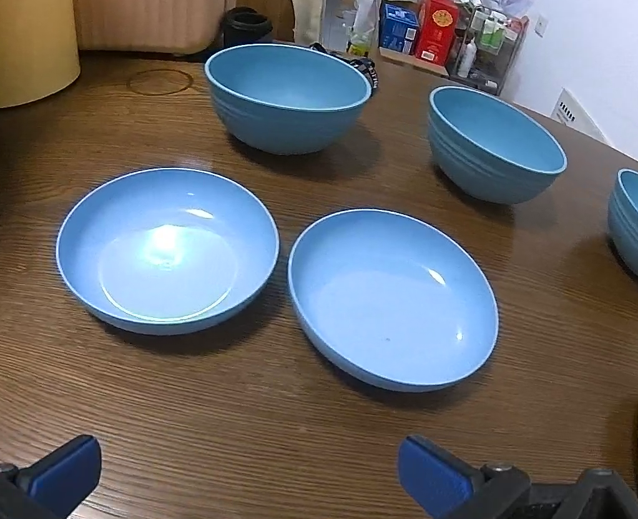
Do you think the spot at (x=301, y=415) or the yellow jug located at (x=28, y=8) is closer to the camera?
That would be the spot at (x=301, y=415).

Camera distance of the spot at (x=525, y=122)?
About 46.2 centimetres.

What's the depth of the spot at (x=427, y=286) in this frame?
The depth is 33.6 centimetres.

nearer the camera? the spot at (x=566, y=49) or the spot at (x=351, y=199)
The spot at (x=351, y=199), I think.

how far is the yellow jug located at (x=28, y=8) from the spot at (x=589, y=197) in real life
Estimated: 68.1 centimetres.

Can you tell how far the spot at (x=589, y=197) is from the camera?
It's roughly 53.2 centimetres from the lens.

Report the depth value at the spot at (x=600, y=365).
The camera is 33.4 centimetres from the spot at (x=600, y=365).

